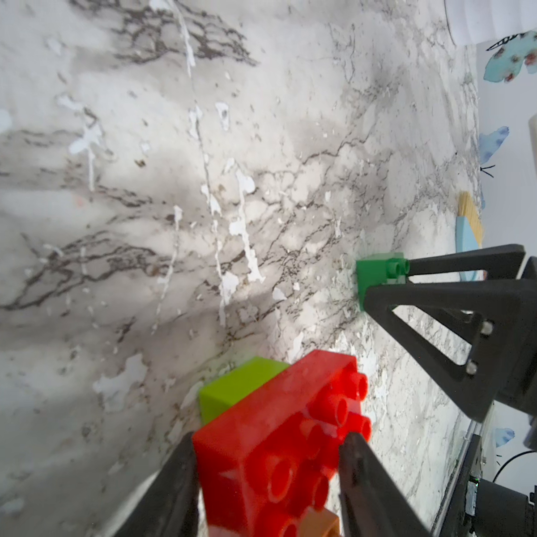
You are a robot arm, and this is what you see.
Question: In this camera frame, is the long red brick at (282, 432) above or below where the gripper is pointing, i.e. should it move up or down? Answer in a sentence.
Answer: It has to go up to point at the long red brick at (282, 432).

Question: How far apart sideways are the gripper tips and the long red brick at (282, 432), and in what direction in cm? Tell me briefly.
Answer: 0.4 cm right, roughly.

